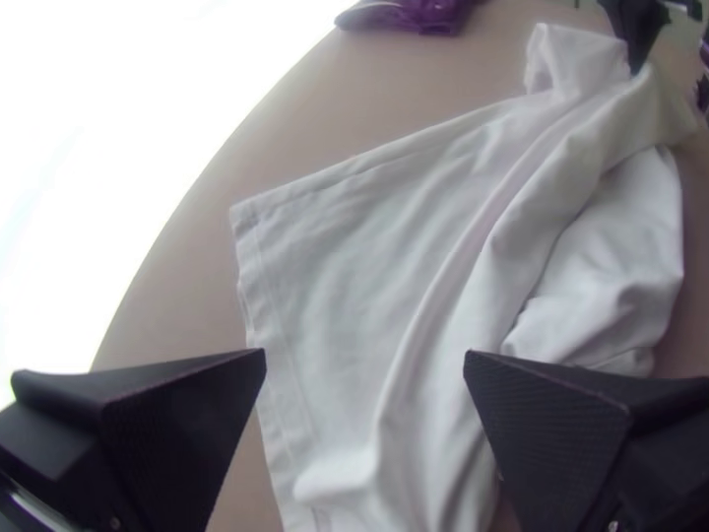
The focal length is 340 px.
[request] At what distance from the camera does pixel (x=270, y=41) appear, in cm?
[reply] Approx. 57.0 centimeters
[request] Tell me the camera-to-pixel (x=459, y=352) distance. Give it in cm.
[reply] Approx. 21.9 centimeters
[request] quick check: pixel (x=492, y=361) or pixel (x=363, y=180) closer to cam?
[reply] Pixel (x=492, y=361)
